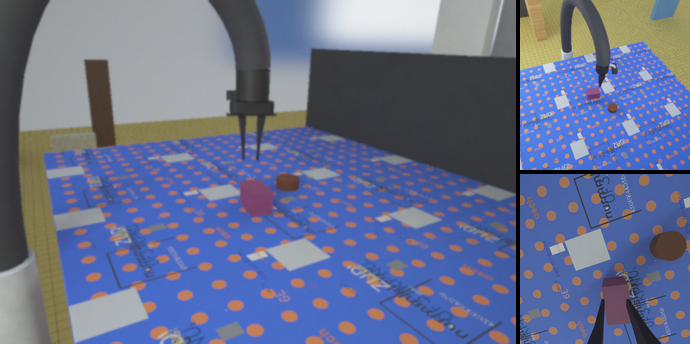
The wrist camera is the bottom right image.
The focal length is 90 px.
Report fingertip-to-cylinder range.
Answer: Roughly 6.0 inches.
